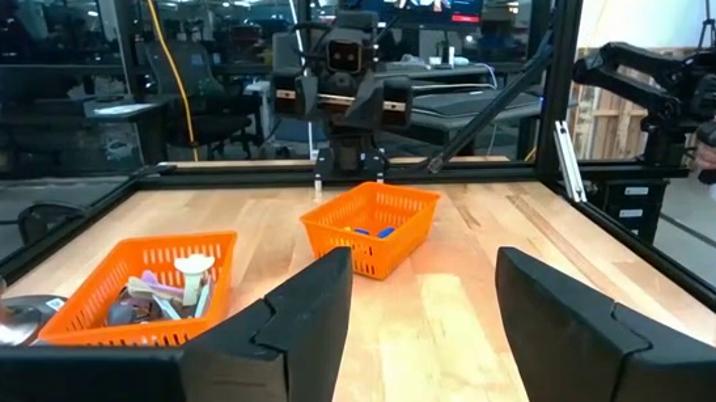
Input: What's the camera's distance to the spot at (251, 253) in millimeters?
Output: 535
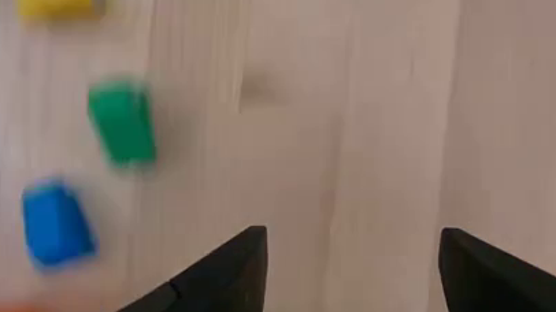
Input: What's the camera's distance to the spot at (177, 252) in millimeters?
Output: 209
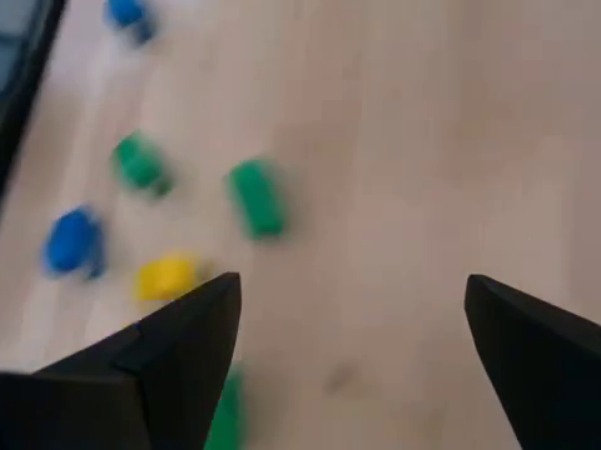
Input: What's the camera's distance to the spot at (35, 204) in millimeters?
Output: 264
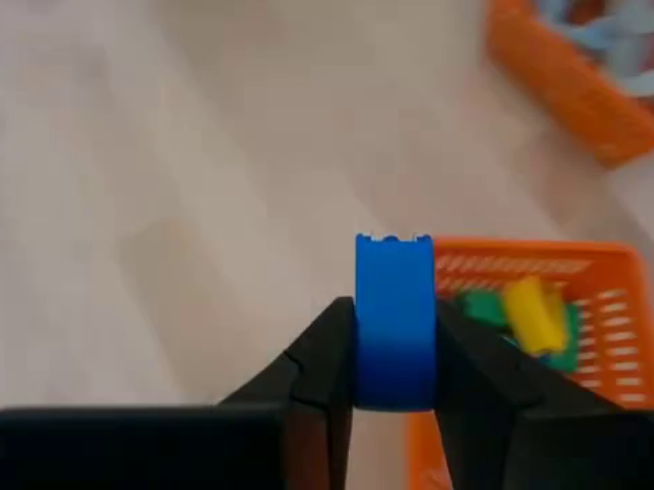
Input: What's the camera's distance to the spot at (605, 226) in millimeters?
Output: 263
